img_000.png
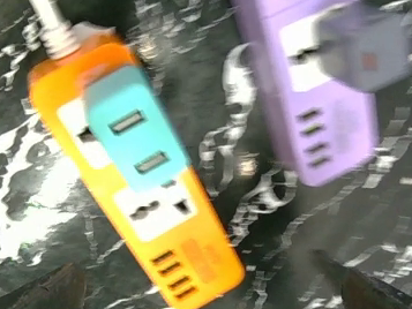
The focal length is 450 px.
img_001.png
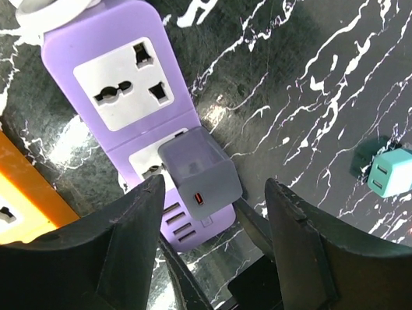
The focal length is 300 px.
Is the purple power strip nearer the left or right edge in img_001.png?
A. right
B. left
B. left
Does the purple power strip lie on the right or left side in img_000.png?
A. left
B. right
B. right
